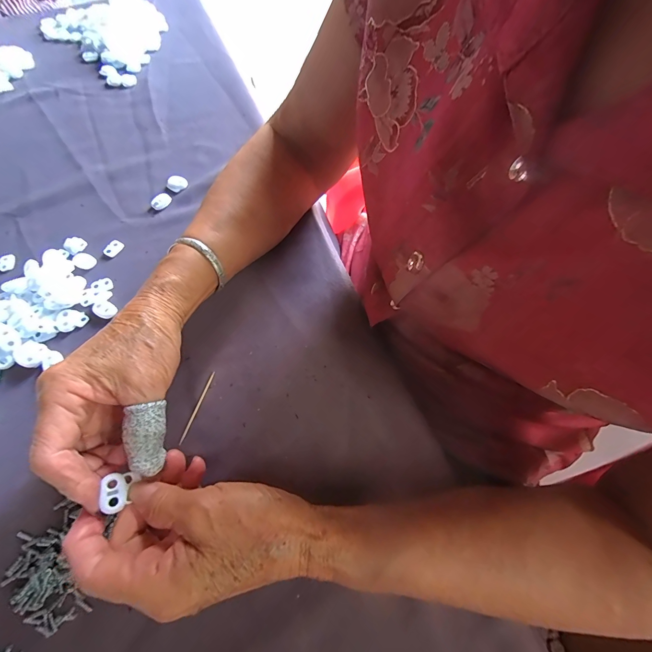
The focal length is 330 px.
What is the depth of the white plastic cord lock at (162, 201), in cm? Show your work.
Edges: (153, 209), (168, 194)
Actual size: about 2.4 cm
Apparent size = sqrt((168 - 153)^2 + (209 - 194)^2) = 21 px
Distance = focal length * actual size / apparent size = 330 * 2.4 / 21 = 37.7 cm
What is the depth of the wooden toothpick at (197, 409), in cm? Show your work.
Edges: (214, 372), (178, 446)
Actual size: about 6.8 cm
Apparent size = sqrt((214 - 178)^2 + (446 - 372)^2) = 82 px
Distance = focal length * actual size / apparent size = 330 * 6.8 / 82 = 27.4 cm
